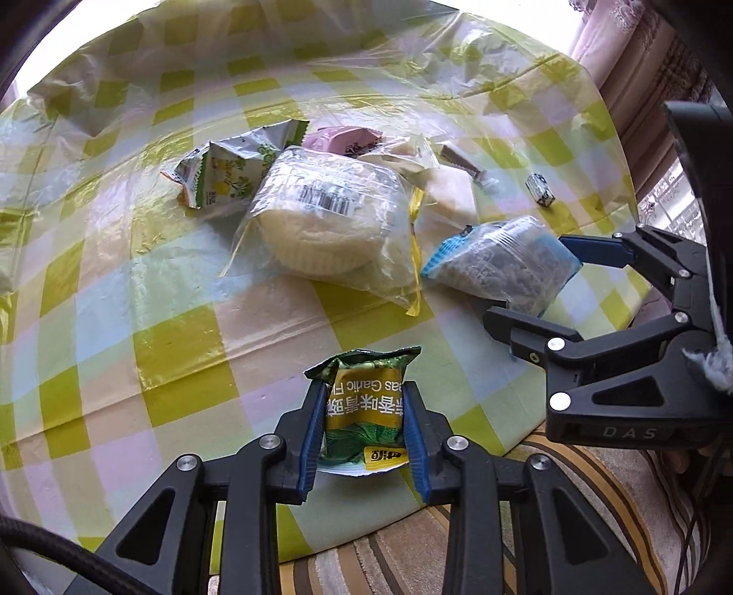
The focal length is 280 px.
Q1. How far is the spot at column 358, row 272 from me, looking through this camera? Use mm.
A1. 134

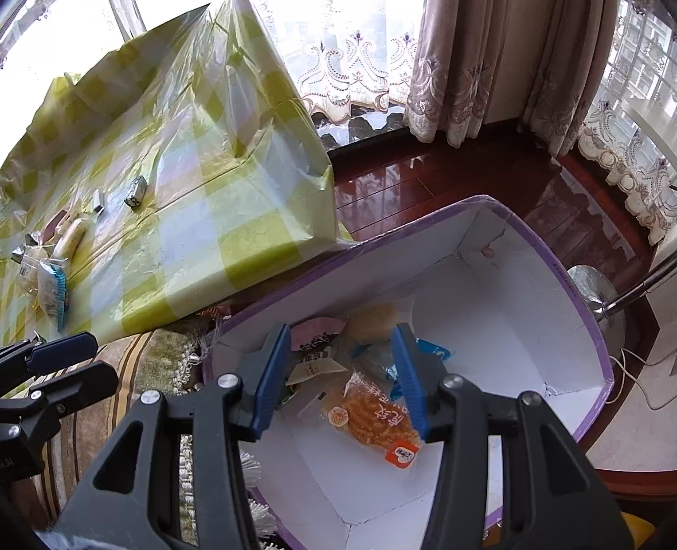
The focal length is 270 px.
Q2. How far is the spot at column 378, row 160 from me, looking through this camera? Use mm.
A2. 1091

